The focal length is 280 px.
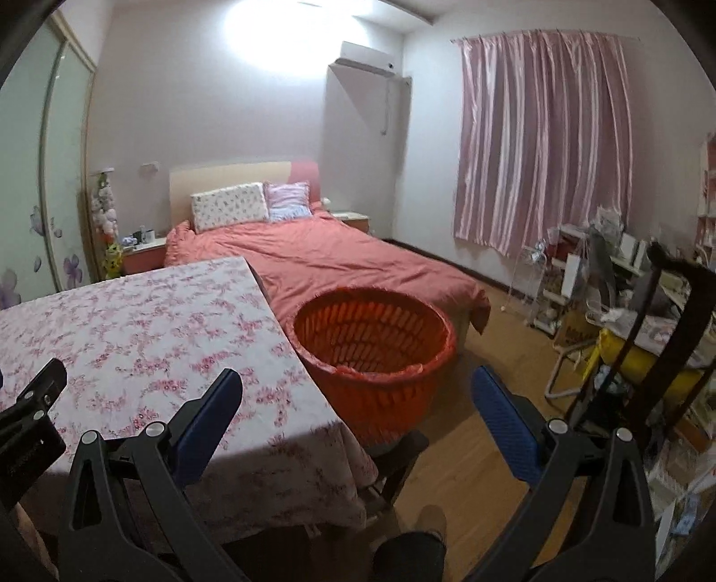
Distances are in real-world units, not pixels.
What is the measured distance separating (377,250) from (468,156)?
5.117 ft

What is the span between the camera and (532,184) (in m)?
1.862

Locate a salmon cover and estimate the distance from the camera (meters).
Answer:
(339, 264), 1.413 meters

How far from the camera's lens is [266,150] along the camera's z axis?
2288mm

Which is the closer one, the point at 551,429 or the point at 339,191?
the point at 551,429

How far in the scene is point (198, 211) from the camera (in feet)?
6.333

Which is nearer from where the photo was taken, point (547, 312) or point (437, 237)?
point (547, 312)

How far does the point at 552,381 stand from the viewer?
1.206 metres

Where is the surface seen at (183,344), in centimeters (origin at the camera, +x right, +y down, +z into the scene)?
(-25.4, 7.7, 34.2)

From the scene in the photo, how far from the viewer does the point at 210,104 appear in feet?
5.919

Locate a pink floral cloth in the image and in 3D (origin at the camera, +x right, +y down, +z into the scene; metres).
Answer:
[134, 340], at (-0.358, 0.077, 0.331)

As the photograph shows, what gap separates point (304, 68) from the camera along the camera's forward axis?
2093 mm

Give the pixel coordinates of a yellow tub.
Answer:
(627, 353)

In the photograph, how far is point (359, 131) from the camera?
8.908 ft

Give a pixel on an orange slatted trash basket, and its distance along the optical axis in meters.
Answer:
[373,340], 0.596 meters

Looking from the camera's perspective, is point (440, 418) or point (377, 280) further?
point (377, 280)

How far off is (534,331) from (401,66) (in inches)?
130.91

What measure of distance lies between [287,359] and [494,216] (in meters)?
2.417

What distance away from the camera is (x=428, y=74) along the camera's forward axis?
2394 mm

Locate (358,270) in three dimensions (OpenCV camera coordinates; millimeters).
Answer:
(4, -102, 1347)

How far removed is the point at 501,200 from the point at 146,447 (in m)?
2.606
